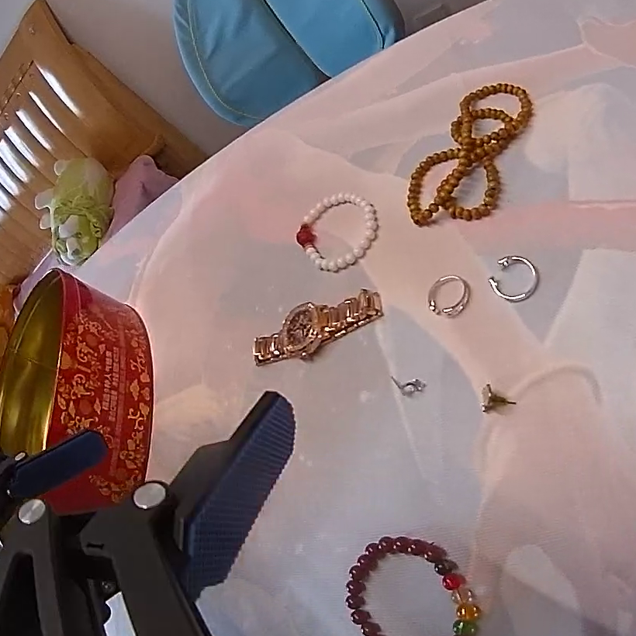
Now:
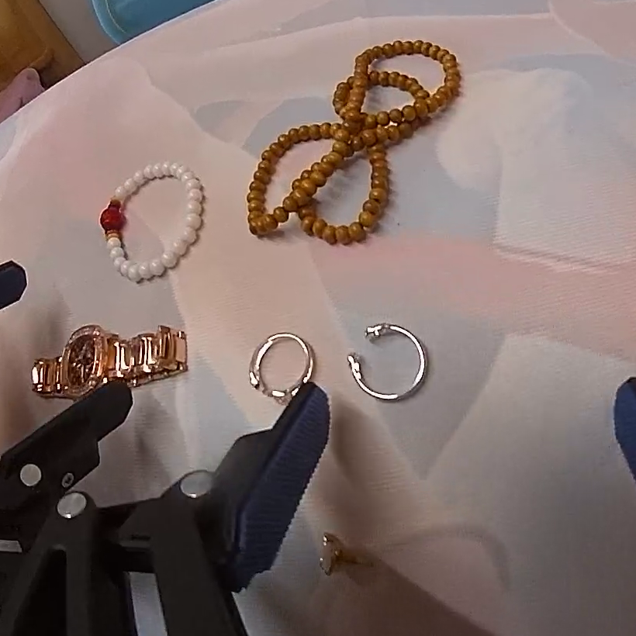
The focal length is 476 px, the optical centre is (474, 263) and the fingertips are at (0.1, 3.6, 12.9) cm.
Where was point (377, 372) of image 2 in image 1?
[508, 285]
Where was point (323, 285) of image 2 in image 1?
[468, 244]
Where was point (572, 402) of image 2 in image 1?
[629, 283]
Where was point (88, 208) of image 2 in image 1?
[281, 234]
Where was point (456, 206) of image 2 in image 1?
[542, 183]
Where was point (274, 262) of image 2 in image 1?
[434, 238]
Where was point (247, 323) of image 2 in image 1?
[421, 276]
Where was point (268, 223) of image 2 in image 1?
[426, 215]
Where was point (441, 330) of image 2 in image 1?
[544, 254]
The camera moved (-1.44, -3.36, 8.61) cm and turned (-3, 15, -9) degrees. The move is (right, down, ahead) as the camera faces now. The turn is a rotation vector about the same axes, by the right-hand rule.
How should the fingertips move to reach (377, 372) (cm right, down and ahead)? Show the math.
Same point in image 1: (508, 285)
Lens distortion: small
With the camera's turn undone = (508, 285) rotated by (3, -15, 9) degrees = (381, 255)
Parallax in y = 255 − 372 = -117 px
Pixels from centre = 255 − 263 = -8 px
Depth = (focal length × move down − pixels from centre × move ahead) ÷ parallax = (476 × (-3.36) − (-8) × 8.61) ÷ (-117) = (-1599.36 − (-68.88)) ÷ (-117) = -1530.48 ÷ (-117) = 13.1 cm
Right of the camera = (x − centre x) × depth ÷ focal length = (377 − 474) × 13.1 ÷ 476 = -2.7 cm
Down from the camera = (y − centre y) × depth ÷ focal length = (372 − 263) × 13.1 ÷ 476 = 3.0 cm
From the fingertips = (right, down, depth) − fingertips = (-2.7, 3.0, 13.1) − (0.1, 3.6, 12.9) = (-2.8, -0.6, 0.2) cm
If I closed now, would that point be between the fingertips? maybe
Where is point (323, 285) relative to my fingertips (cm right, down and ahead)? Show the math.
Same point in image 1: (468, 244)
Lens distortion: small
With the camera's turn undone = (468, 244) rotated by (3, -15, 9) degrees = (346, 207)
Parallax in y = 207 − 285 = -78 px
Pixels from centre = 207 − 263 = -56 px
Depth = (focal length × move down − pixels from centre × move ahead) ÷ parallax = (476 × (-3.36) − (-56) × 8.61) ÷ (-78) = (-1599.36 − (-482.16)) ÷ (-78) = -1117.2 ÷ (-78) = 14.3 cm
Right of the camera = (x − centre x) × depth ÷ focal length = (323 − 474) × 14.3 ÷ 476 = -4.5 cm
Down from the camera = (y − centre y) × depth ÷ focal length = (285 − 263) × 14.3 ÷ 476 = 0.7 cm
From the fingertips = (right, down, depth) − fingertips = (-4.5, 0.7, 14.3) − (0.1, 3.6, 12.9) = (-4.6, -2.9, 1.4) cm
If I closed now, would that point be between the fingertips? no
